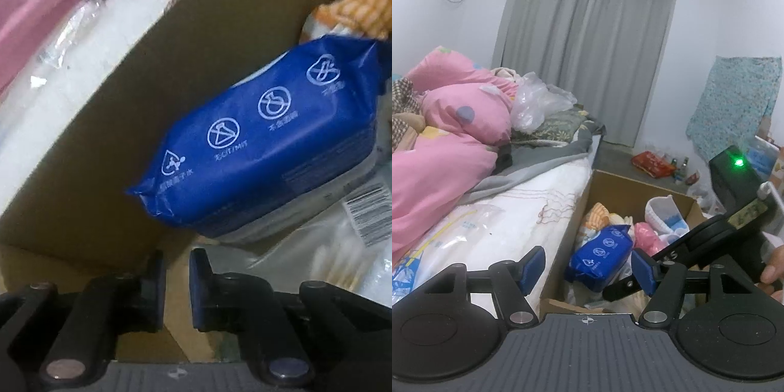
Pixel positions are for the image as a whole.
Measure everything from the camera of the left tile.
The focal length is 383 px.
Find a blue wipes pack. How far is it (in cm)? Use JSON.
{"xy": [272, 130], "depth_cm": 14.8}
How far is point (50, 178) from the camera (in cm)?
17.4
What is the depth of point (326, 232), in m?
0.16
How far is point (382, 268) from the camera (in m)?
0.12
